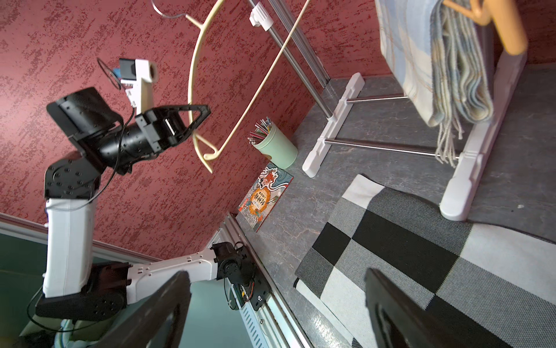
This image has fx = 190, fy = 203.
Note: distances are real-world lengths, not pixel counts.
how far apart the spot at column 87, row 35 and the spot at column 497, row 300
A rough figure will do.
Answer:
I get 99 cm.
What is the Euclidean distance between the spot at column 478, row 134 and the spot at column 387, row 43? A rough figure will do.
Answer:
Looks like 24 cm.
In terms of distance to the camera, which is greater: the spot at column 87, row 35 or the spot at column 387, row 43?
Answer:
That's the spot at column 87, row 35.
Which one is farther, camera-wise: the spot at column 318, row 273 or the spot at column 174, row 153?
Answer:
Farther: the spot at column 174, row 153
